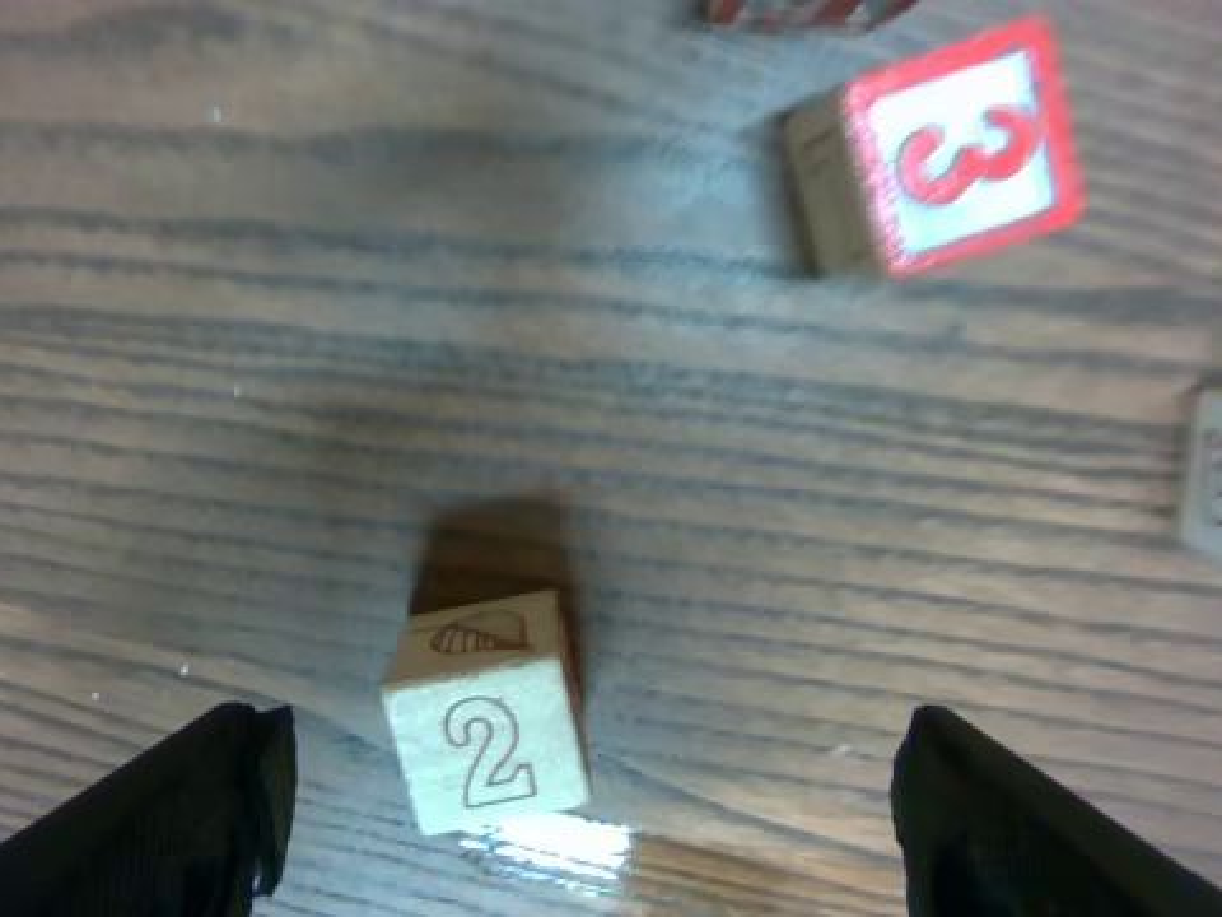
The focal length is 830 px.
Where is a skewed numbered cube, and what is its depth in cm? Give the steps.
Pixel: (935, 164)
Edges: (904, 61), (969, 255)
Span in pixels = √((969 - 904)² + (255 - 61)²) = 205 px
True span ≈ 2.9 cm
Depth = focal length · true span / span in pixels = 830 · 2.9 / 205 = 11.7 cm
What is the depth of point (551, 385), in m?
0.156
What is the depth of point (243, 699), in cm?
16.9
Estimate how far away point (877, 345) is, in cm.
15.5
